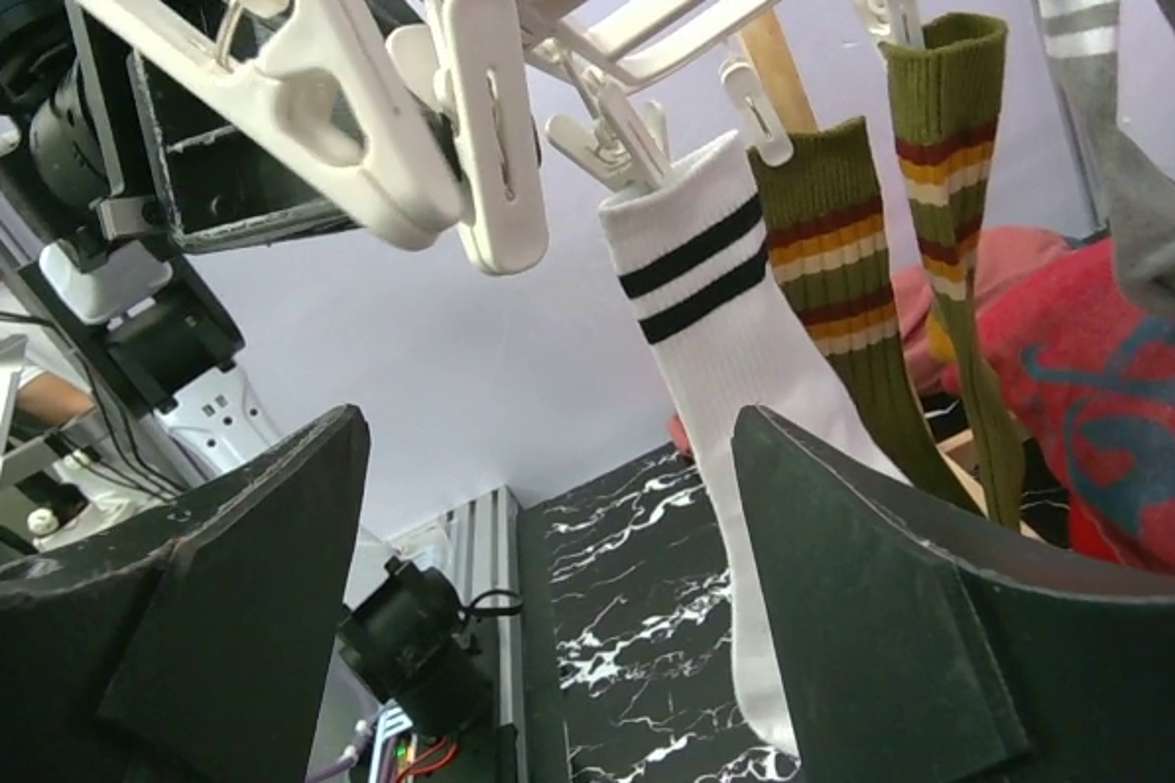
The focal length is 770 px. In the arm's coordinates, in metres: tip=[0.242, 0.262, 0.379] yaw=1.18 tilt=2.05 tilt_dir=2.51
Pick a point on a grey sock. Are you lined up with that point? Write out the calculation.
Grey sock: at (1081, 14)
Spot straight below the gripper: (543, 419)
Offset right in the picture ≈ 0.238 m
Offset up in the picture ≈ 0.213 m
Picture right, in the arm's axes = (cos(yaw), sin(yaw)) = (cos(1.18), sin(1.18)) = (0.381, 0.925)
Picture up, in the arm's axes = (-sin(yaw), cos(yaw)) = (-0.925, 0.381)
Move = offset right * picture right + offset up * picture up = 0.238 * (0.381, 0.925) + 0.213 * (-0.925, 0.381) = (-0.106, 0.301) m
Goal = tip + move = (0.242, 0.262) + (-0.106, 0.301) = (0.136, 0.563) m
Length of the move = sqrt((-0.106)^2 + 0.301^2) = 0.319 m
Lined up (within 0.02 m)? 0.319 >= 0.02, so no
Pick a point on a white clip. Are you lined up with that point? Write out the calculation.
White clip: at (739, 75)
Spot straight below the gripper: (543, 419)
Offset right in the picture ≈ 0.098 m
Offset up in the picture ≈ 0.214 m
Picture right, in the arm's axes = (cos(yaw), sin(yaw)) = (cos(1.18), sin(1.18)) = (0.381, 0.925)
Picture up, in the arm's axes = (-sin(yaw), cos(yaw)) = (-0.925, 0.381)
Move = offset right * picture right + offset up * picture up = 0.098 * (0.381, 0.925) + 0.214 * (-0.925, 0.381) = (-0.161, 0.172) m
Goal = tip + move = (0.242, 0.262) + (-0.161, 0.172) = (0.081, 0.434) m
Length of the move = sqrt((-0.161)^2 + 0.172^2) = 0.236 m
Lined up (within 0.02 m)? 0.236 >= 0.02, so no
